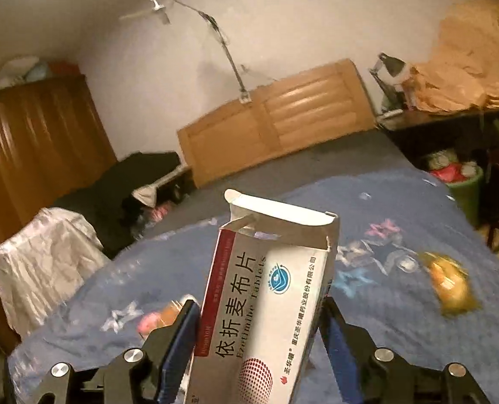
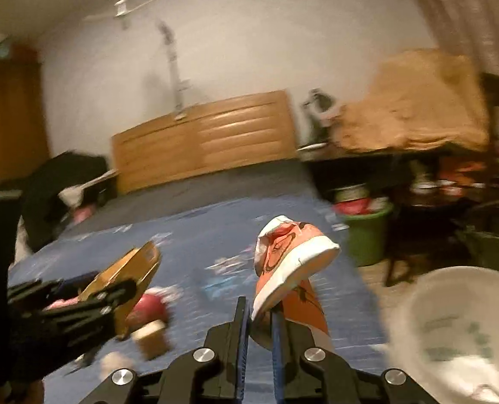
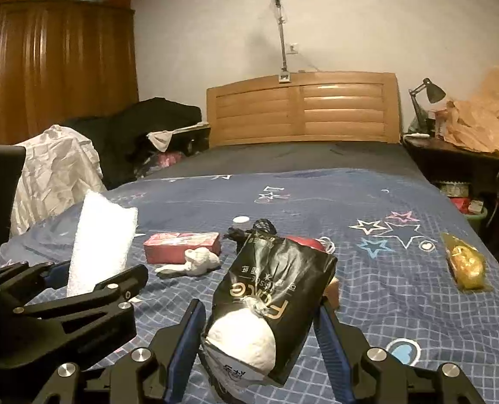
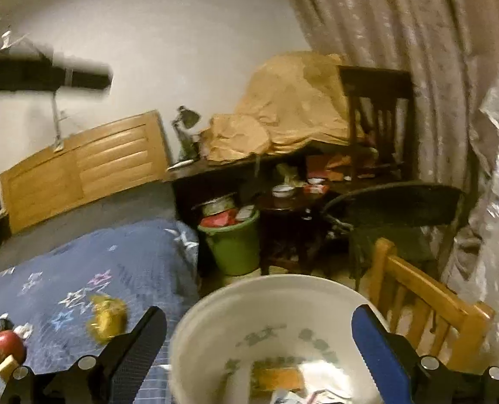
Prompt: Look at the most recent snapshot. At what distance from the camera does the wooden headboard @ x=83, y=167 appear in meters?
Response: 1.697 m

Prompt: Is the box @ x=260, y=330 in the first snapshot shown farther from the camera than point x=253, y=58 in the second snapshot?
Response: no

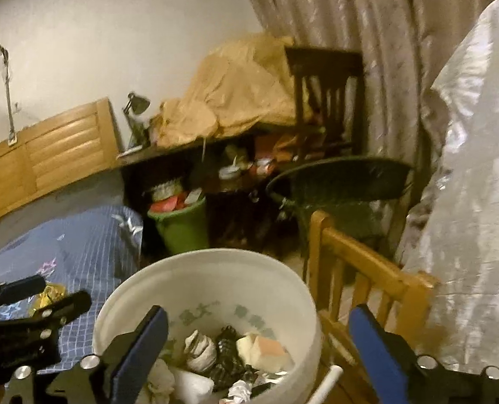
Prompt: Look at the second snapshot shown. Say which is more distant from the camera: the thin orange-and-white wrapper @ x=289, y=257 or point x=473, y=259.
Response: point x=473, y=259

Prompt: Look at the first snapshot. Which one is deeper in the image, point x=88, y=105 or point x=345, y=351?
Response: point x=88, y=105

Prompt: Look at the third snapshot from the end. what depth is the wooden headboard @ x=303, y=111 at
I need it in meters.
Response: 1.850 m

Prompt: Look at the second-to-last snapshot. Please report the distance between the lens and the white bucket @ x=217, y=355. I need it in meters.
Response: 0.340 m

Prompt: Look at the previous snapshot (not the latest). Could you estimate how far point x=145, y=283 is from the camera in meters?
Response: 0.482 m

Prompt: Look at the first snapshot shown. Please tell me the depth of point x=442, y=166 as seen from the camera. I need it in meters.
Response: 1.013 m

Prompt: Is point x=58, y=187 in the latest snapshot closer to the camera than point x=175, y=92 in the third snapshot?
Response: yes

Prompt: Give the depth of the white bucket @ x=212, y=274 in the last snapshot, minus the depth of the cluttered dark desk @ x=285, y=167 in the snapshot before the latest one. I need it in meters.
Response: -1.075 m

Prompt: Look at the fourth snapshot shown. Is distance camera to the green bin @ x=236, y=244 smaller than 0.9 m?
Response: no

